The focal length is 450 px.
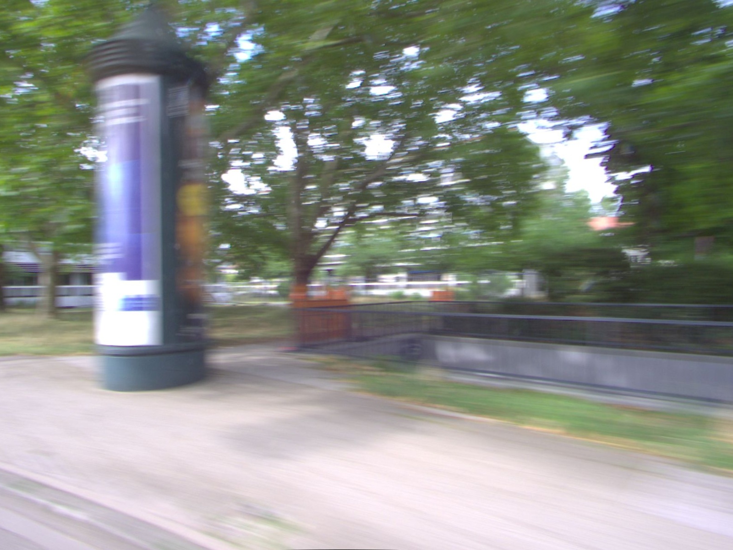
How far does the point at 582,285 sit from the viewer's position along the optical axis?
10.9 meters

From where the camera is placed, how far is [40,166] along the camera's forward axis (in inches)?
279

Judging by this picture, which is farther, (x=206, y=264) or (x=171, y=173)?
(x=206, y=264)

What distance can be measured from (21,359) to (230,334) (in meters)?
5.65

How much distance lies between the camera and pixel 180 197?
5.92m

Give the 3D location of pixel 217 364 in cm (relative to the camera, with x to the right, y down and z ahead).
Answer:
(-263, 151, 776)

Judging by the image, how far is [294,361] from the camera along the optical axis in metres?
7.99

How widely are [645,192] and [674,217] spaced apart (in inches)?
55.9

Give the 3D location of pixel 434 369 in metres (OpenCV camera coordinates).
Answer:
(1.79, 2.42, 12.03)

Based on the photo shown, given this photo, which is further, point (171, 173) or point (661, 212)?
point (661, 212)

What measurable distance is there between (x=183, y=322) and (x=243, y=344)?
15.8ft

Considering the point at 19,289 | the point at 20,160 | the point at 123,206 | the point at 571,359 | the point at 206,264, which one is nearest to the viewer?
the point at 123,206

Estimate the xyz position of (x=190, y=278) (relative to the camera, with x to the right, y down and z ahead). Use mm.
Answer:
(-2416, 44, 6022)

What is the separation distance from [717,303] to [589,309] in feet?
8.04

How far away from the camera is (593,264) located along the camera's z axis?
10879 millimetres

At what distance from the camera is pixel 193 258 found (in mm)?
6072

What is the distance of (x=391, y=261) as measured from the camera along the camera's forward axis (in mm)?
40263

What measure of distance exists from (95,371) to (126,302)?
2.09 metres

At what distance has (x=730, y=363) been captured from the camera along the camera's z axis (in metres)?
8.22

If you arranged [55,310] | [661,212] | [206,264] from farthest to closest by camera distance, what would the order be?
1. [55,310]
2. [661,212]
3. [206,264]

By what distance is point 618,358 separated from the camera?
930 centimetres

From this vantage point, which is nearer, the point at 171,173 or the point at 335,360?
the point at 171,173

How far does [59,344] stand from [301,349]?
5.57 m
